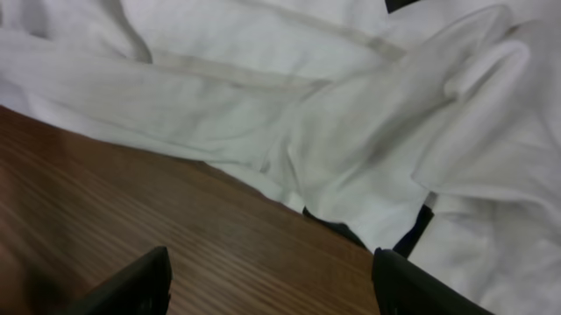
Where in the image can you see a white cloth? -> (351, 114)
